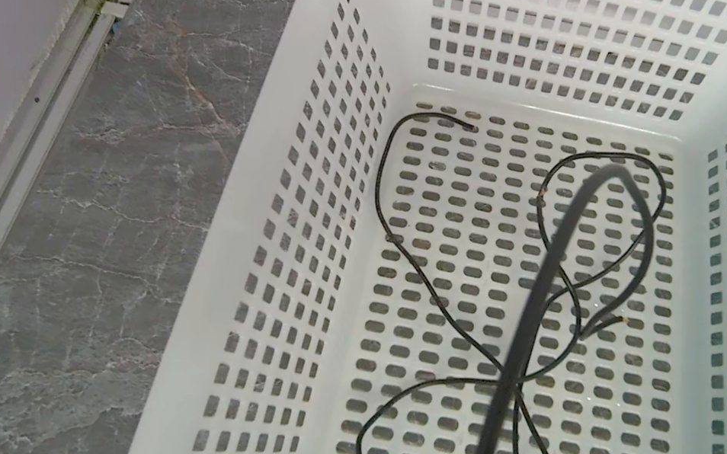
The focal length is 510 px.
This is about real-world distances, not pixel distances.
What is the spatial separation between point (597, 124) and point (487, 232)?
10.2 cm

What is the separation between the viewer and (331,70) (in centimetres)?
24.6

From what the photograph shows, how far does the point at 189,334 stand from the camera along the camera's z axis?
0.191 m

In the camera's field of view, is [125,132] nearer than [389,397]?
No

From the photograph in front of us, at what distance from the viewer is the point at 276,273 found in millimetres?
228

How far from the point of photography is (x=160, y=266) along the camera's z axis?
1.026 feet

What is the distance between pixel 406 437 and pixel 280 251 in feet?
0.371

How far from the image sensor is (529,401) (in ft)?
0.853

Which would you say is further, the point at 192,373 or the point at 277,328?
the point at 277,328

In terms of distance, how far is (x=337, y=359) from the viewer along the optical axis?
27.7 centimetres

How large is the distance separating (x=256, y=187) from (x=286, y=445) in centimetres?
11.3

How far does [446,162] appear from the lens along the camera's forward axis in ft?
1.009

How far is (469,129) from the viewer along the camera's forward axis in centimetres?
31.2

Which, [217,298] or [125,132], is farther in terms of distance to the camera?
[125,132]

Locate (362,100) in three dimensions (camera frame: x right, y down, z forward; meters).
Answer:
(0.002, -0.064, 0.280)

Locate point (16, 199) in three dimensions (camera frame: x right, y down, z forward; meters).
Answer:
(-0.195, -0.016, 0.343)

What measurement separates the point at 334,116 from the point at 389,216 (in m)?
0.071

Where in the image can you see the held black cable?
[547,264]
